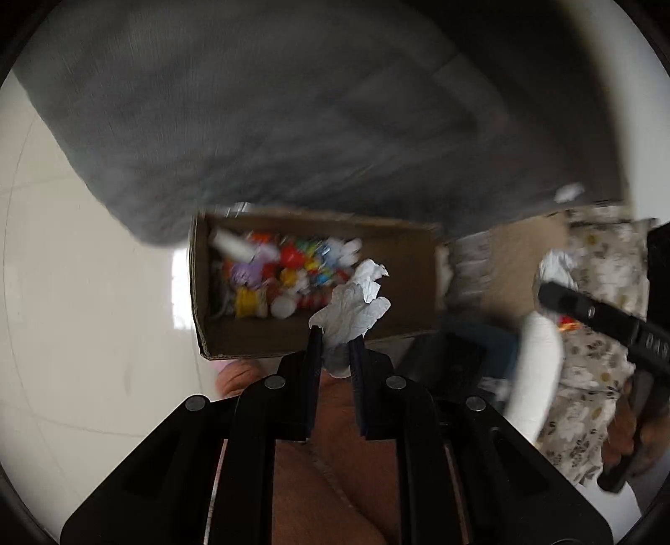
Relative to the spot at pixel x=419, y=123, how far back does the spot at pixel x=478, y=262 sit?
67.9 cm
Guess how far the crumpled white tissue at x=356, y=308 is from the lens.
13.3 cm
Estimate depth: the spot at pixel x=404, y=139.
18.9 cm
How much larger is the depth of the spot at pixel x=508, y=281 than that of the spot at pixel x=191, y=250?
46.4 cm
How far is the spot at pixel x=404, y=139 away from the crumpled white tissue at x=356, y=308?
14.7 cm
Hey, which is nearer the camera, the spot at pixel x=343, y=428 or the spot at pixel x=178, y=205?
The spot at pixel x=178, y=205
